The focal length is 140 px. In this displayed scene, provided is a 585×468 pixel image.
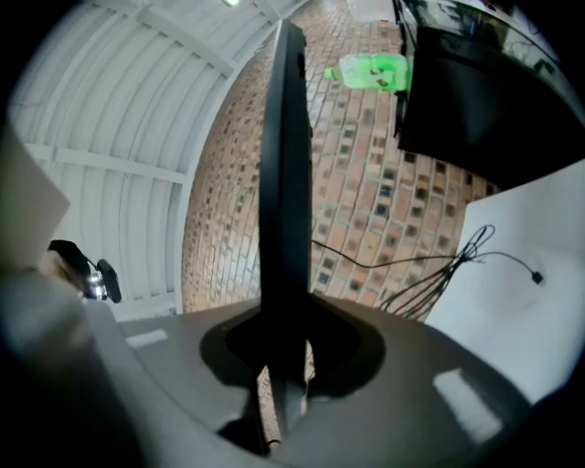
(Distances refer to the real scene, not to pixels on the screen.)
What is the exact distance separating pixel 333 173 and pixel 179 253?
1589 millimetres

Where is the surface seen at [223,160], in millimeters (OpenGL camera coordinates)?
(-500, 481, -848)

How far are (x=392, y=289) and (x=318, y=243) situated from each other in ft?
1.044

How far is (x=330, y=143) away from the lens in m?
0.513

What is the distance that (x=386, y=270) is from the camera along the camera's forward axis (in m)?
0.412

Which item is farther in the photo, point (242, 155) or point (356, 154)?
point (242, 155)

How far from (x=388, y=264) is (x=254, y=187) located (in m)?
0.691

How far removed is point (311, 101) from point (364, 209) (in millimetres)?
621

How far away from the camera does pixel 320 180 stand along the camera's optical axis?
0.532m

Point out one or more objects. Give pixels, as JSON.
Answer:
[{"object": "keyboard", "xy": [283, 182]}, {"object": "white table", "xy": [521, 301]}, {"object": "thin black cable", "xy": [440, 273]}]

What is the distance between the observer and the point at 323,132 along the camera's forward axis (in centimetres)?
52.7

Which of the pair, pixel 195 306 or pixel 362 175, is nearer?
pixel 362 175

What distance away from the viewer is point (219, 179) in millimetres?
853

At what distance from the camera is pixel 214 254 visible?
0.853 meters

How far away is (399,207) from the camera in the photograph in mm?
397

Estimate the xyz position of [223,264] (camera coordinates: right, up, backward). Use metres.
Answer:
(-0.452, -0.228, -0.804)

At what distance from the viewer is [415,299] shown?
0.355 meters
